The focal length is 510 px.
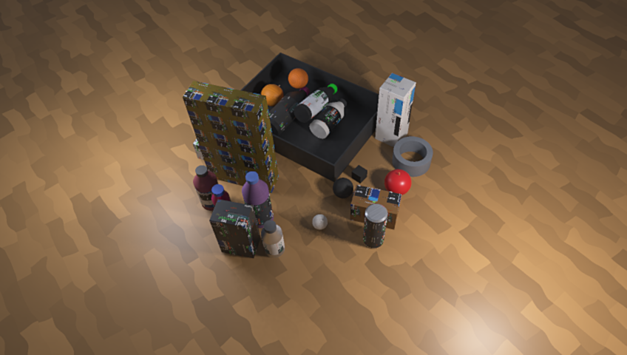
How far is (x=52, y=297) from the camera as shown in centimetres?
124.6

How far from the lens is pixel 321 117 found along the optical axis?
1.48 m

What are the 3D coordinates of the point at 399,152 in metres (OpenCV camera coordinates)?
(0.240, -0.069, 1.412)

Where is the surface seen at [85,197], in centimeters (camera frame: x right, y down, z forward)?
(-64.1, 5.5, 142.3)

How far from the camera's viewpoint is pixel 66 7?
1969 mm

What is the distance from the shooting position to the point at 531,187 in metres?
1.38

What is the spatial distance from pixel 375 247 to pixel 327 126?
0.40 meters

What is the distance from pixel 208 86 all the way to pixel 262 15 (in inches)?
31.09

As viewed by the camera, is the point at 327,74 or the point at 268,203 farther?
the point at 327,74

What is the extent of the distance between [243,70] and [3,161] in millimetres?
783

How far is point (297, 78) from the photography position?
5.044 ft

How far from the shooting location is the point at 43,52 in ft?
5.94

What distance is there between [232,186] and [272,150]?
0.606 feet

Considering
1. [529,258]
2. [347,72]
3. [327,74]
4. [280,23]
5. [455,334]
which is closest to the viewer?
[455,334]

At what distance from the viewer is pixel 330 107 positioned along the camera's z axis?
150.5 centimetres

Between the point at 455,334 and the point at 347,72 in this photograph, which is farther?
the point at 347,72

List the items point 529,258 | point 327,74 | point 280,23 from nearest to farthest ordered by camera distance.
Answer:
point 529,258 → point 327,74 → point 280,23

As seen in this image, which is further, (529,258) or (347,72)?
(347,72)

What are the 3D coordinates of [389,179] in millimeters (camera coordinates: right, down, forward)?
(201, 5, 1347)

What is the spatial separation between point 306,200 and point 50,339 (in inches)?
27.64

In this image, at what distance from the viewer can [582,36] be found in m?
1.75

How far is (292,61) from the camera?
64.38 inches

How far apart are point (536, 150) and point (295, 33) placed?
905 mm
